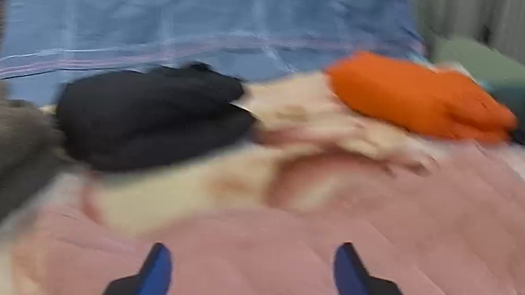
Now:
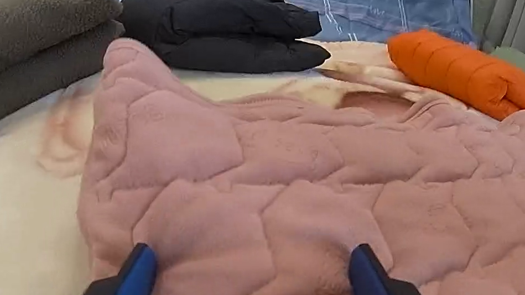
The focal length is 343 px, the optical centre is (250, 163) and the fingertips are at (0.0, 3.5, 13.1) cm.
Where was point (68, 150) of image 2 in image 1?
[33, 285]
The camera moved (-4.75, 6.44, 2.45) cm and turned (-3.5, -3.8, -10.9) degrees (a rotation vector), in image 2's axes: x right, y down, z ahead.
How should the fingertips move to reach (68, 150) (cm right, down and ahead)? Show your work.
Match in image 1: (33, 285)
Lens distortion: too large to triangulate
Depth ≈ 23.4 cm
Right of the camera ≈ -13.9 cm
Down from the camera ≈ -1.0 cm
From the fingertips = (right, down, depth) − fingertips = (-13.9, -1.0, 23.4) − (0.0, 3.5, 13.1) = (-13.9, -4.5, 10.3) cm
Between the fingers? no
